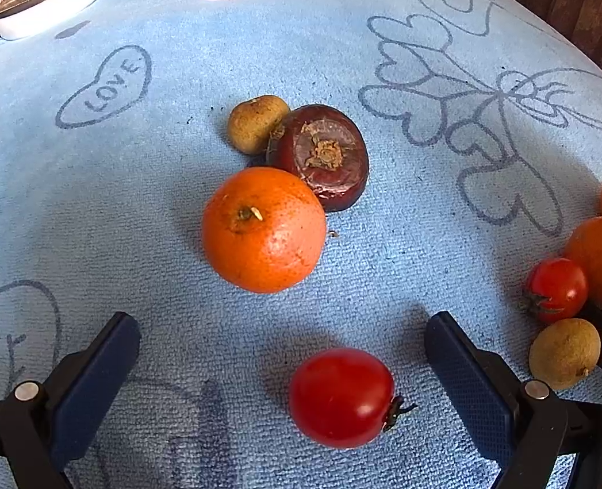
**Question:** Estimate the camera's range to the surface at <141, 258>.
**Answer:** Around 12.1 cm

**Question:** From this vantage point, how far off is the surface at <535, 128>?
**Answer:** Around 17.7 cm

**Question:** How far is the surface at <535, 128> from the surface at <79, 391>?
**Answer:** Around 25.1 cm

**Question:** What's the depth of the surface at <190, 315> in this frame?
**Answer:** Around 11.2 cm

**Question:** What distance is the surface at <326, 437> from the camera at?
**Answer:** Around 8.1 cm

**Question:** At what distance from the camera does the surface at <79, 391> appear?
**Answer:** Around 6.7 cm

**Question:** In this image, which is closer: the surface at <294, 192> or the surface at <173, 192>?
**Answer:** The surface at <294, 192>

